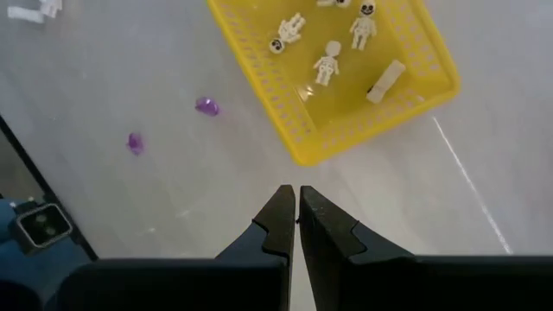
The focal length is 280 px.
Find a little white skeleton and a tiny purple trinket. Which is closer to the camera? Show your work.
Little white skeleton: at (364, 27), depth ≈ 20.6 cm
Tiny purple trinket: at (206, 104), depth ≈ 26.5 cm
Depths: 20.6 < 26.5
Answer: little white skeleton
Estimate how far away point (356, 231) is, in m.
0.071
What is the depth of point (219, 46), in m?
0.253
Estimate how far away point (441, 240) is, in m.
0.236
